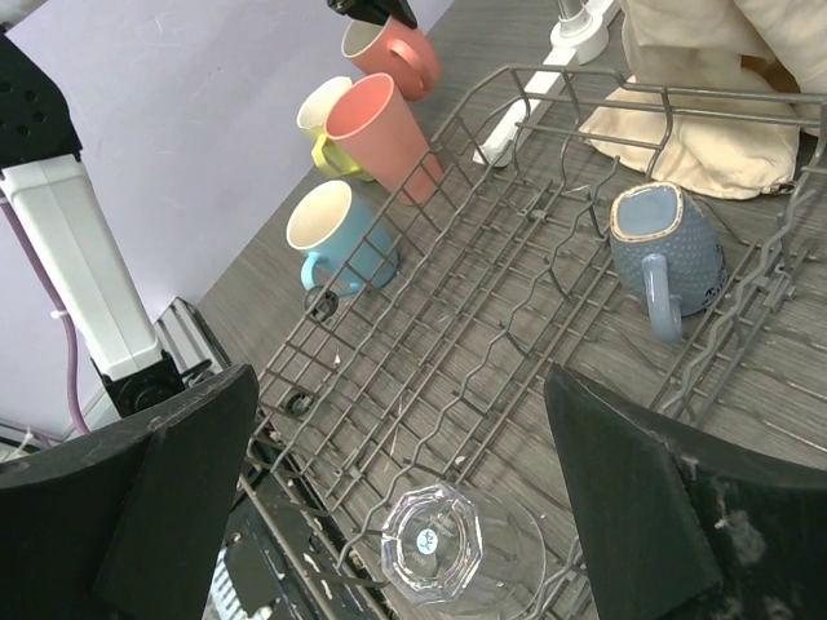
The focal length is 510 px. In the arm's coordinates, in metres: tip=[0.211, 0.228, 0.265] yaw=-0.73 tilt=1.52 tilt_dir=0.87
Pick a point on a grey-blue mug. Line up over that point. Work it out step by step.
Grey-blue mug: at (669, 264)
Where the gripper would land: (605, 545)
Gap right in the image: about 0.089 m
Gap up in the image: about 0.137 m
Image right, in the arm's axes = (cos(yaw), sin(yaw)) = (cos(-0.73), sin(-0.73)) = (0.745, -0.667)
Image up, in the arm's axes = (-sin(yaw), cos(yaw)) = (0.667, 0.745)
Move = gap right * image right + gap up * image up = 0.089 * (0.745, -0.667) + 0.137 * (0.667, 0.745) = (0.158, 0.043) m
New position = tip + move = (0.211, 0.228) + (0.158, 0.043) = (0.369, 0.271) m
Distance to move = sqrt(0.158^2 + 0.043^2) = 0.164 m
Already lined up (within 0.02 m)? 0.164 >= 0.02, so no
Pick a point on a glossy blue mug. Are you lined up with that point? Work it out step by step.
Glossy blue mug: at (345, 220)
Where the gripper would land: (605, 545)
Gap right in the image: about -0.149 m
Gap up in the image: about 0.280 m
Image right, in the arm's axes = (cos(yaw), sin(yaw)) = (cos(-0.73), sin(-0.73)) = (0.745, -0.667)
Image up, in the arm's axes = (-sin(yaw), cos(yaw)) = (0.667, 0.745)
Move = gap right * image right + gap up * image up = -0.149 * (0.745, -0.667) + 0.280 * (0.667, 0.745) = (0.076, 0.308) m
New position = tip + move = (0.211, 0.228) + (0.076, 0.308) = (0.287, 0.536) m
Distance to move = sqrt(0.076^2 + 0.308^2) = 0.317 m
Lined up (within 0.02 m)? 0.317 >= 0.02, so no
